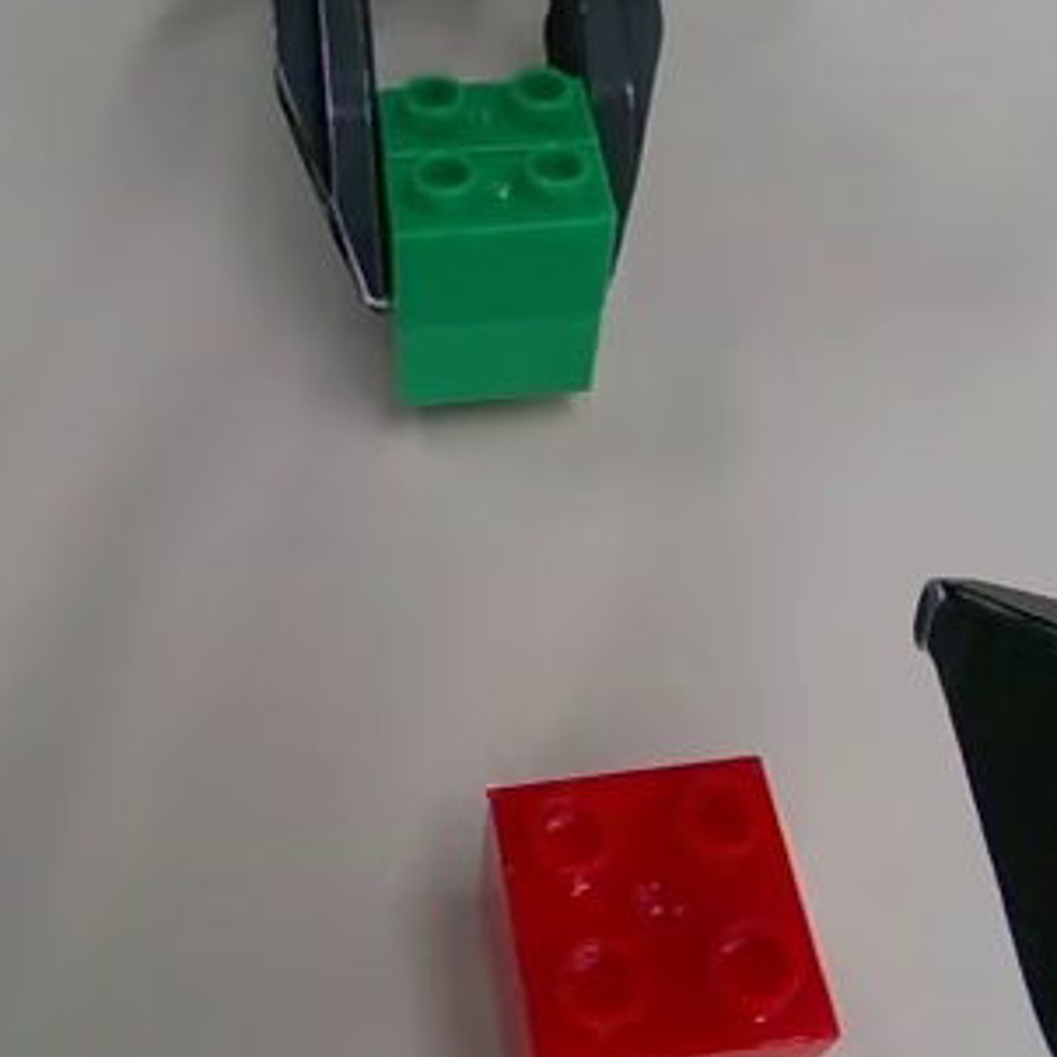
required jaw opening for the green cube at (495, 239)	3.0 cm
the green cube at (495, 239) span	4.6 cm
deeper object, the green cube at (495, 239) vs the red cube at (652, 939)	The green cube
